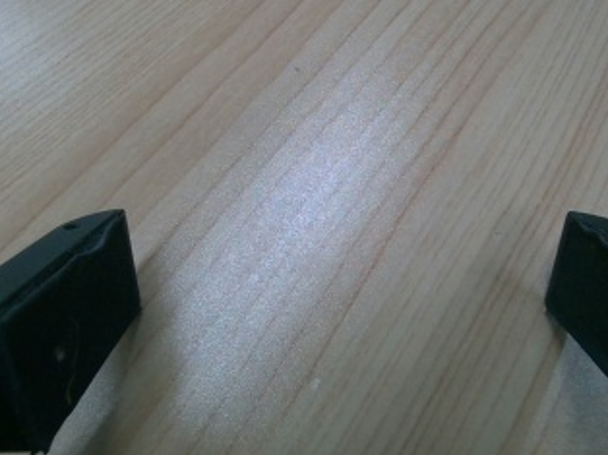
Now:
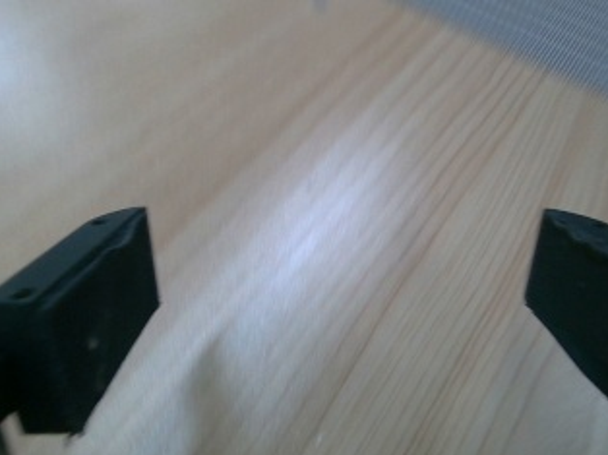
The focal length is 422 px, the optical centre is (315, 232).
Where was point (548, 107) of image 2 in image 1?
out of view
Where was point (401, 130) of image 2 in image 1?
[415, 1]
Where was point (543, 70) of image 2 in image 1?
out of view
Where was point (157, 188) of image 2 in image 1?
[104, 82]
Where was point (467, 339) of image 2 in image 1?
[507, 254]
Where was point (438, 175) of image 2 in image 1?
[464, 53]
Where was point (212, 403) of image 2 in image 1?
[176, 342]
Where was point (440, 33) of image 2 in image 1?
out of view
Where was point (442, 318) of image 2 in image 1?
[473, 228]
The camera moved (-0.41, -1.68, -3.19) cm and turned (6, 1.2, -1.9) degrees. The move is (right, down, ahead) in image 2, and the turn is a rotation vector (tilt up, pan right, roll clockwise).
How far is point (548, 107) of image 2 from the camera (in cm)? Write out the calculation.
In image 1: out of view, so can't triangulate
Estimated depth ≈ 18.5 cm
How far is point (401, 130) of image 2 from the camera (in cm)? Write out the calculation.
In image 1: (415, 1)
Lens distortion: small
Corrected for the turn = (415, 1) rotated by (-6, -1.2, 1.9) degrees = (408, 59)
Shift in y = 59 - 130 = -71 px
Pixels from centre = 59 - 232 = -173 px
Depth = (focal length × move down - pixels from centre × move ahead) / shift = (422 × (-1.68) - (-173) × (-3.19)) / (-71) = (-708.96 - 551.87) / (-71) = -1260.83 / (-71) = 17.8 cm
